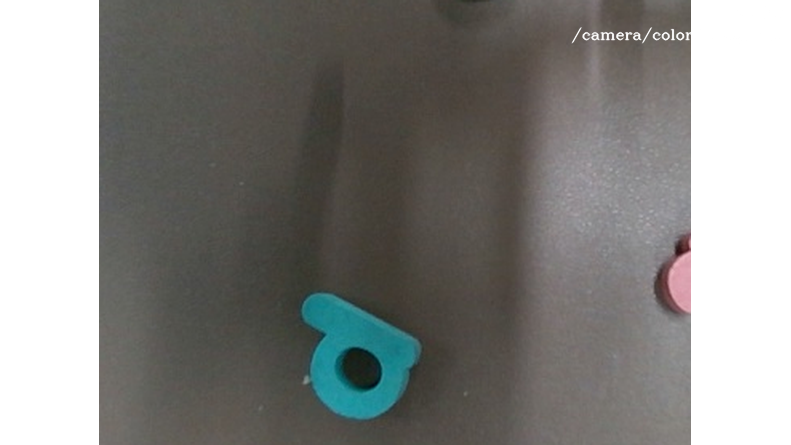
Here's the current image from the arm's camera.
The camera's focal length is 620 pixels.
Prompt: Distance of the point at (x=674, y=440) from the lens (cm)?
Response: about 14.8 cm

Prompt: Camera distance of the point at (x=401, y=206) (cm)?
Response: about 16.5 cm

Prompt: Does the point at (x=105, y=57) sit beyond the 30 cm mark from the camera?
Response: no

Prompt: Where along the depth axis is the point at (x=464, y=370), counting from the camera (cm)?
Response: about 15.9 cm

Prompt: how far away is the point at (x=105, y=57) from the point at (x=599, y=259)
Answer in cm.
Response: about 14.8 cm

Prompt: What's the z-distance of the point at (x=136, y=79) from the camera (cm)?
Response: about 18.1 cm

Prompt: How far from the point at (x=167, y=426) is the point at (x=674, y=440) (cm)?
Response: about 13.2 cm

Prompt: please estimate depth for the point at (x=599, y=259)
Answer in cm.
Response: about 15.4 cm

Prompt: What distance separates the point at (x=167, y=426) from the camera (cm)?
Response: about 17.3 cm

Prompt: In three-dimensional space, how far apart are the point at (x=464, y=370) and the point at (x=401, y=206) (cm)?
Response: about 4.6 cm

